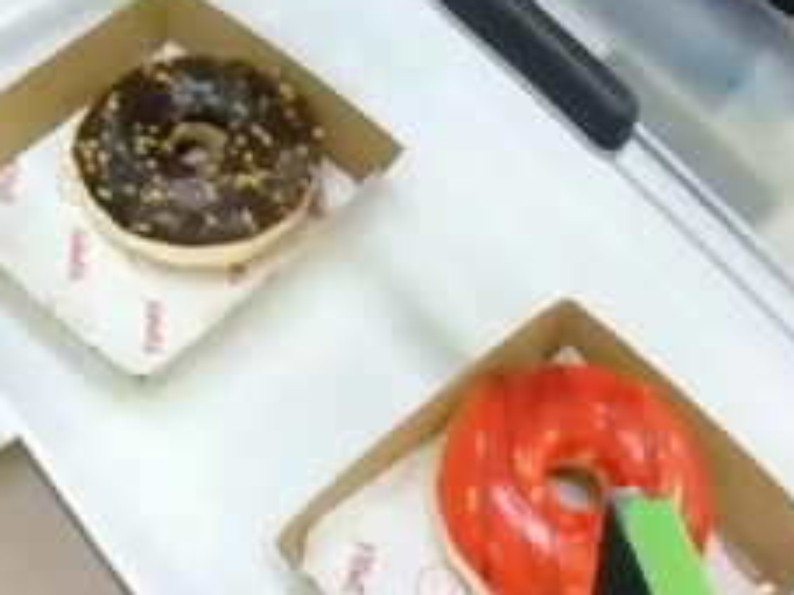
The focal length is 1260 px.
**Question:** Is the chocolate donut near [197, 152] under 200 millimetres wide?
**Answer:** yes

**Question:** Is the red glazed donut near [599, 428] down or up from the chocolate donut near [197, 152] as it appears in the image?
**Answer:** down

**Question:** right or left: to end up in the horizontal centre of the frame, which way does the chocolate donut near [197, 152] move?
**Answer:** right

